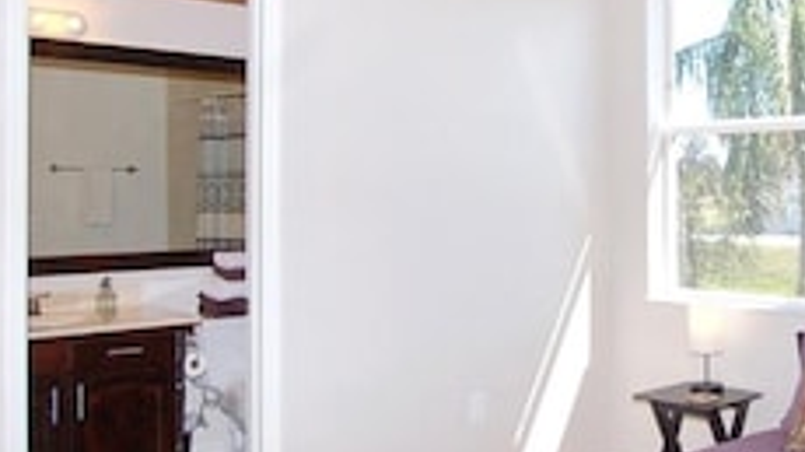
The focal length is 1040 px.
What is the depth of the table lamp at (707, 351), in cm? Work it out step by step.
Edges: (705, 303), (705, 392)
True size ≈ 38.4 cm
Size in the image = 392 - 303 = 89 px
Distance from the camera = focal length * true size / size in the image = 1040 * 38.4 / 89 = 448.7 cm
